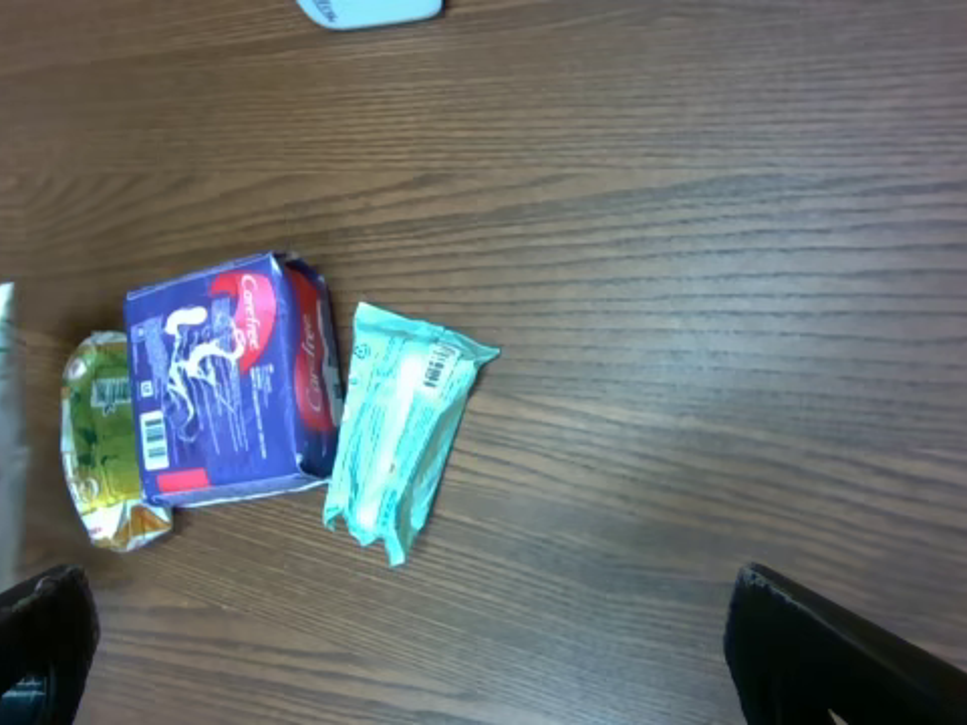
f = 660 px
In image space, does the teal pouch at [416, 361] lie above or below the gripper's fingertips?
The teal pouch at [416, 361] appears above the gripper's fingertips in the picture.

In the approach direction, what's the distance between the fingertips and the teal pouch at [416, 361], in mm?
Looks like 248 millimetres.

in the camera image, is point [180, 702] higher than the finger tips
No.

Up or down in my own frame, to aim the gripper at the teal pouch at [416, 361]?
It's down in the gripper's frame.

